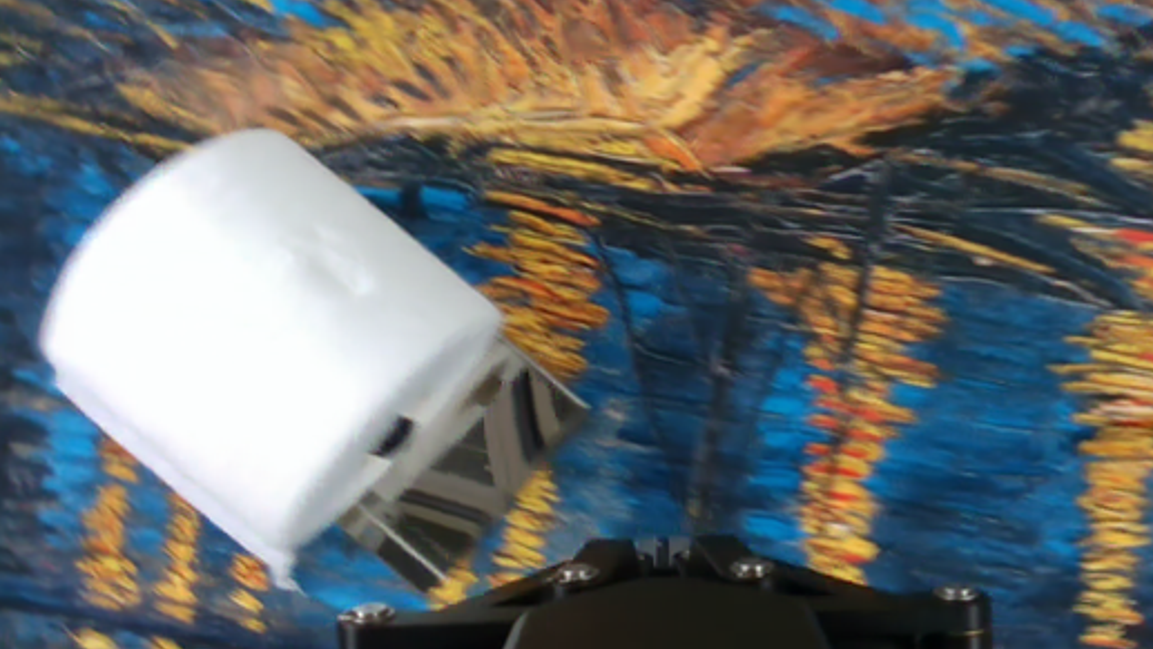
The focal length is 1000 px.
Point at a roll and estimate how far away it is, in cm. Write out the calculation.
Pixel: (264, 326)
Edge pixels: (112, 208), (381, 438)
Apparent size = sqrt((381 - 112)^2 + (438 - 208)^2) = 354 px
Physical size: about 11.2 cm
Distance from the camera = focal length * physical size / apparent size = 1000 * 11.2 / 354 = 31.6 cm
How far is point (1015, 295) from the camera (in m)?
0.418
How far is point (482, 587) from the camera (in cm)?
43.2
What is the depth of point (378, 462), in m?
0.362
